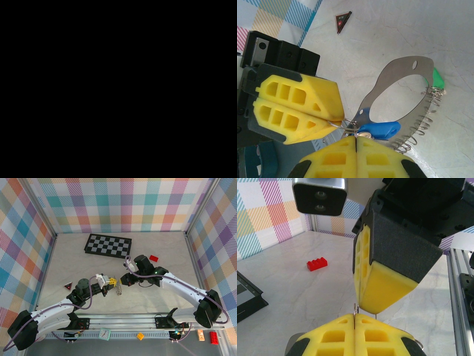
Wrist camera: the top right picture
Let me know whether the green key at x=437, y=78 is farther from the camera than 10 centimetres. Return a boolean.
true
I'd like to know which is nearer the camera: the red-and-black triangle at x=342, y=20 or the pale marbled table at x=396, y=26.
the pale marbled table
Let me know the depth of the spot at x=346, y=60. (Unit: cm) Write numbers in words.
thirty-nine centimetres
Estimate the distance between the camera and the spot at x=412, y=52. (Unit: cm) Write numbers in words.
twenty-seven centimetres
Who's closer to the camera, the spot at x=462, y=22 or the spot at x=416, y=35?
the spot at x=462, y=22
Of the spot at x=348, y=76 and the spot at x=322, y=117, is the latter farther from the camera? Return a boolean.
false
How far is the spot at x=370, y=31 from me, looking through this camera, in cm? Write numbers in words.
thirty-five centimetres
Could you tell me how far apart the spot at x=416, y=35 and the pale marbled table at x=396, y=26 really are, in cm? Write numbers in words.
five centimetres
